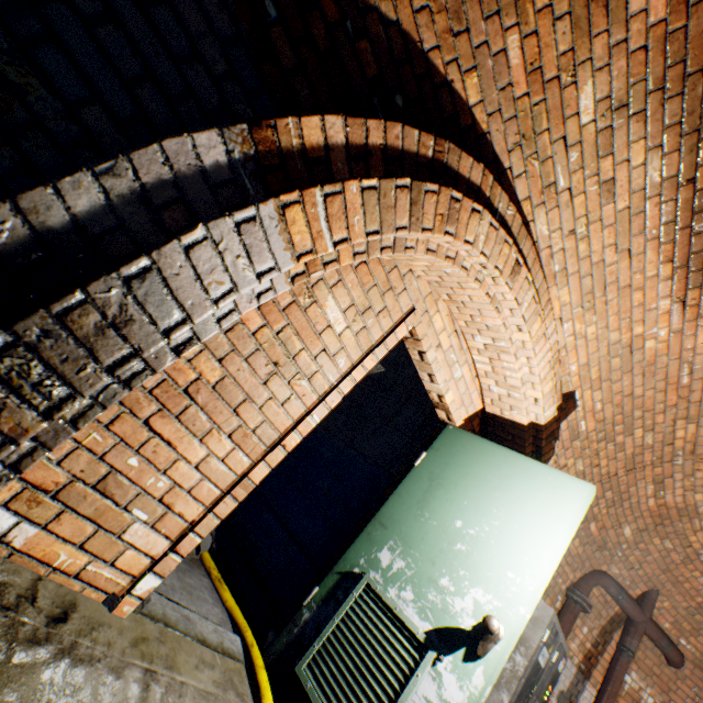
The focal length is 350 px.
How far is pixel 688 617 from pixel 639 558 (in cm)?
123

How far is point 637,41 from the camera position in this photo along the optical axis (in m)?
1.88

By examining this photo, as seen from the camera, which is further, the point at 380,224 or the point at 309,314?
the point at 309,314

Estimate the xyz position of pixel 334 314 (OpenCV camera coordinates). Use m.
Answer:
(-0.09, -0.20, 1.96)

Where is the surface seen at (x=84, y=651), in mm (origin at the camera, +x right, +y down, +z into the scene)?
(-944, 1060, 1240)

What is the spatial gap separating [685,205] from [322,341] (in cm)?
260

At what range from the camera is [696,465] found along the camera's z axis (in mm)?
3848

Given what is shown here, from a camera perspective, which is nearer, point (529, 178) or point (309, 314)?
point (309, 314)

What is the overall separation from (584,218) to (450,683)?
2835mm

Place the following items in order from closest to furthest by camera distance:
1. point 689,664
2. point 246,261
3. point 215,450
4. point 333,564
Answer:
point 246,261 < point 215,450 < point 333,564 < point 689,664

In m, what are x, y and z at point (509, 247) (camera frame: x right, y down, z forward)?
(0.89, -0.58, 1.98)

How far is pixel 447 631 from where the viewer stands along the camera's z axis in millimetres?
1882

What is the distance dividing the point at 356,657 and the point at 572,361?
2.70 meters

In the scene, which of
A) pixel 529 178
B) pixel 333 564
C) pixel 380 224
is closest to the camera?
pixel 380 224

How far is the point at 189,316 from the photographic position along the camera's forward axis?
1035 mm

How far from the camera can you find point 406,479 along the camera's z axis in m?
2.70

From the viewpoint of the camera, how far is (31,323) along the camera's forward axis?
0.83m

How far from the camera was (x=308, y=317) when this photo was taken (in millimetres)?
1857

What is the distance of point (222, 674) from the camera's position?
1822 mm

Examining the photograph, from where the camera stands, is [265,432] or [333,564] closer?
[265,432]

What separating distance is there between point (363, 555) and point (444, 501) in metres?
0.67

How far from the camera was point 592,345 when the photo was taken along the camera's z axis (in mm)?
2975

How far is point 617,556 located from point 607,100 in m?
5.46
